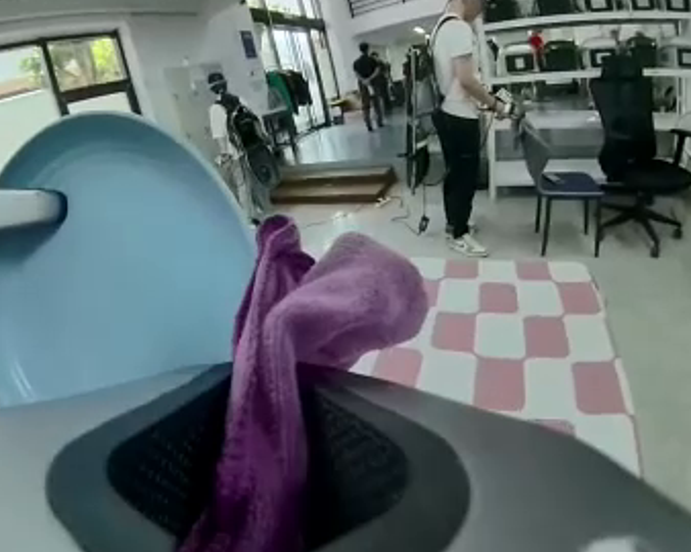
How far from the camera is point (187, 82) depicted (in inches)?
101.18

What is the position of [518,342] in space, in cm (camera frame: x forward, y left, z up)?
(44.9, -25.1, -10.0)

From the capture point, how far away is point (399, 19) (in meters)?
5.276

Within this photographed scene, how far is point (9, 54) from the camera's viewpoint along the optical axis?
131.8 centimetres

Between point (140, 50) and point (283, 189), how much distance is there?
94.70 inches

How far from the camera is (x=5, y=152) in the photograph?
5.261 feet

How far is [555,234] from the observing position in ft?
6.529

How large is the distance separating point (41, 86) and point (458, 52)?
12.050 feet

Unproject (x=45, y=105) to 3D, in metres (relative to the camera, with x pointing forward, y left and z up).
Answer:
(1.832, 2.913, 1.613)

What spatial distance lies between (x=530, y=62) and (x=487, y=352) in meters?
2.616

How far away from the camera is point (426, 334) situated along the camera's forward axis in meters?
0.498

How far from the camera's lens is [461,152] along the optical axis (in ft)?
5.742

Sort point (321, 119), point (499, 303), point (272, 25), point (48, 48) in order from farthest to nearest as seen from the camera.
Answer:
point (321, 119) → point (272, 25) → point (48, 48) → point (499, 303)

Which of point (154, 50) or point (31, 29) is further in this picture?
point (154, 50)

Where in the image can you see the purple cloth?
(270, 436)

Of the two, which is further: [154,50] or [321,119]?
[321,119]

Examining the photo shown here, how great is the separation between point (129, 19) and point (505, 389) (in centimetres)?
426.7

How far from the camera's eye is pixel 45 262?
0.501 feet
